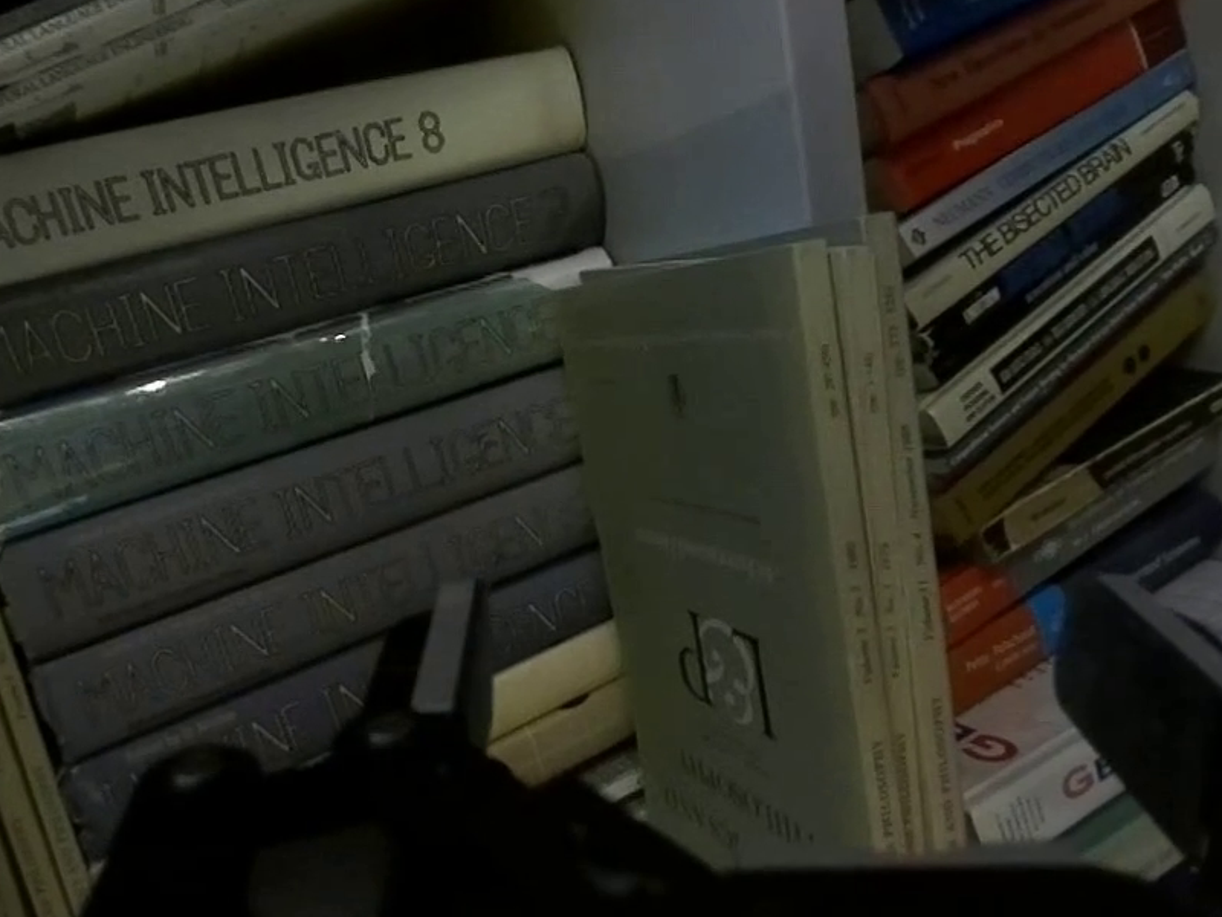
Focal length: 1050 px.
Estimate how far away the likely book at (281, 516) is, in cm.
38.6
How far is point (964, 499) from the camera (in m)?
0.54
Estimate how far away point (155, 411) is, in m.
0.37
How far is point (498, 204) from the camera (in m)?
0.42
